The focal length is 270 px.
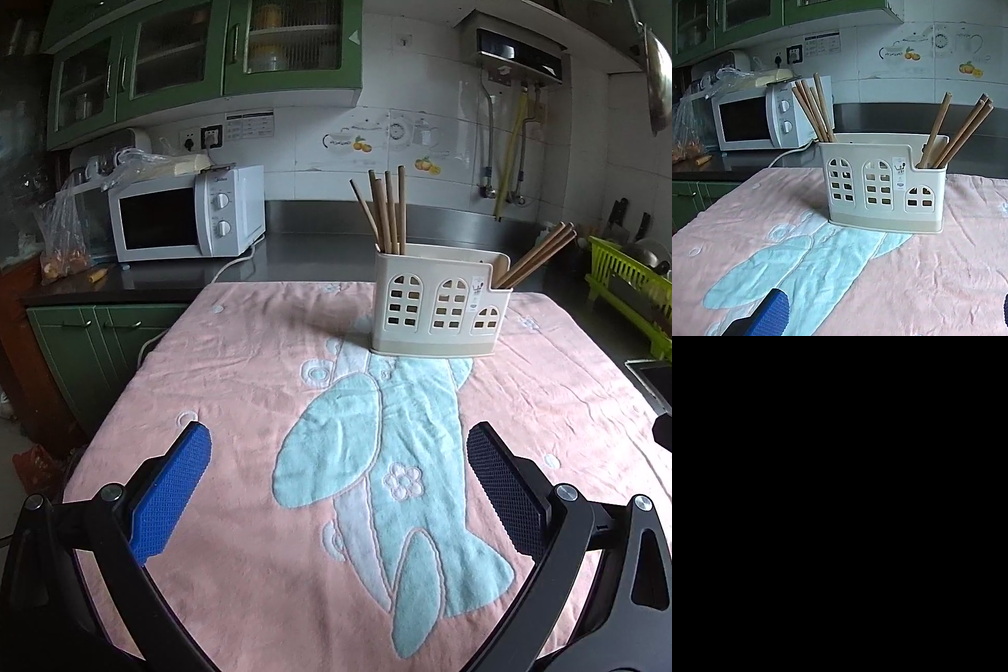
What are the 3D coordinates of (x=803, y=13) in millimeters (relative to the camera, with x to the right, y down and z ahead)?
(-152, -541, 851)

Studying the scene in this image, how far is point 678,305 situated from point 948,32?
1.20m

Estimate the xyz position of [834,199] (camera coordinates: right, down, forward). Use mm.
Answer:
(-9, 52, 454)

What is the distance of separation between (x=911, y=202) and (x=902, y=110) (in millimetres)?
821

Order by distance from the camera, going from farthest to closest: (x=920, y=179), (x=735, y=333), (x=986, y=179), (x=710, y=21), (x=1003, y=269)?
(x=710, y=21)
(x=986, y=179)
(x=920, y=179)
(x=1003, y=269)
(x=735, y=333)

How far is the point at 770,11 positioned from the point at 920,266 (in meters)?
0.99

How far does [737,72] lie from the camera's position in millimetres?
1050

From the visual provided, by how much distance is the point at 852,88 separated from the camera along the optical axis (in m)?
1.21

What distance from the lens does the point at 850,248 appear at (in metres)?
0.40

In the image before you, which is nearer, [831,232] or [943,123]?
[831,232]

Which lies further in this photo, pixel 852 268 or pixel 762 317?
pixel 852 268

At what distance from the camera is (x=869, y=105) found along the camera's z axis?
47.13 inches

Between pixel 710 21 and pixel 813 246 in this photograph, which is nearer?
pixel 813 246

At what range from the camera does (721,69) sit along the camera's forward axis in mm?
1022

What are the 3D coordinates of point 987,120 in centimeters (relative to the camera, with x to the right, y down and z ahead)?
(59.4, -21.8, 101.0)

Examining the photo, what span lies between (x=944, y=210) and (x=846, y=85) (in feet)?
2.93

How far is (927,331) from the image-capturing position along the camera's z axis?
0.24 meters

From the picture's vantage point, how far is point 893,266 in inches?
13.52

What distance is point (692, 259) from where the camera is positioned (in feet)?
1.36

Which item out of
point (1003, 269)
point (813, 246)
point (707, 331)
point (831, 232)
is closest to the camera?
point (707, 331)

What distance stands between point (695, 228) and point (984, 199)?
0.60 metres

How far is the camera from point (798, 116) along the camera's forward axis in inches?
37.79

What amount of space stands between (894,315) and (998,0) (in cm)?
117.2
